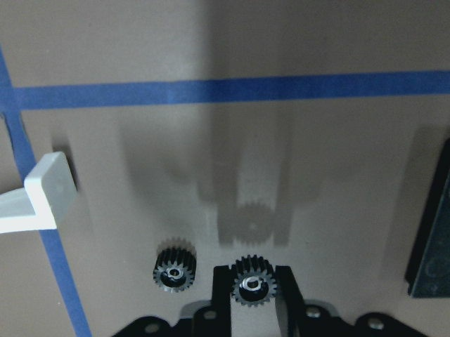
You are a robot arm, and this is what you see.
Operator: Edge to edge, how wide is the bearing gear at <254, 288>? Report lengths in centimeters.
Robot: 1.8 cm
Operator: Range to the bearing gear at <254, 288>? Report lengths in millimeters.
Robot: 138 mm
